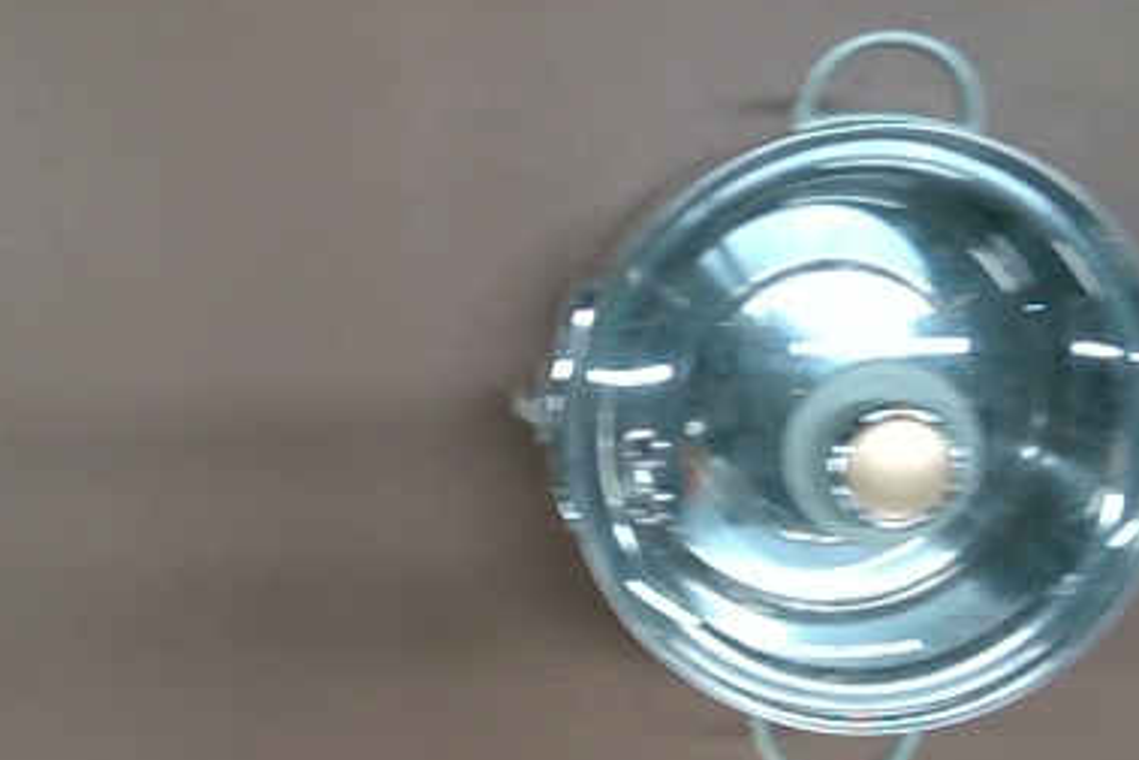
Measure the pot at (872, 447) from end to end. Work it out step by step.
Real size ~ 24.0 cm
Endpoints: (643, 638), (1104, 213)
Size in the image = sqrt((1104 - 643)**2 + (638 - 213)**2) = 627 px
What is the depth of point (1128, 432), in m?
0.460
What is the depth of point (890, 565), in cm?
52.8
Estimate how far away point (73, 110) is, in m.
0.574
